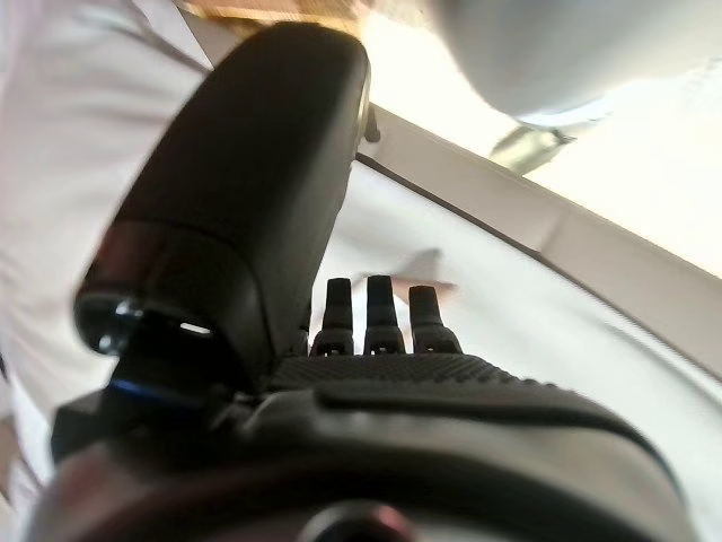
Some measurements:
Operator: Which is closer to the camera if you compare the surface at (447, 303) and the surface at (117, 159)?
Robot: surface at (447, 303)
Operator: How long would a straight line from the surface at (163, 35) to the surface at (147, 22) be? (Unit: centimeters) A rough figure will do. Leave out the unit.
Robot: 3
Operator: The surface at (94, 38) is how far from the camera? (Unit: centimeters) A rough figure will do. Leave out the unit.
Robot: 49
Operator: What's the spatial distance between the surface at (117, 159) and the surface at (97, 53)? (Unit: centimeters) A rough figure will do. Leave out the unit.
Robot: 21
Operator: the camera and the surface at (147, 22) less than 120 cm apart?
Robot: yes
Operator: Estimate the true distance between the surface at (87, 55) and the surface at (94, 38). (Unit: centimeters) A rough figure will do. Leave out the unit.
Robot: 3
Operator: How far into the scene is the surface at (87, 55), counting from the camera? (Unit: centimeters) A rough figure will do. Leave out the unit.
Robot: 48
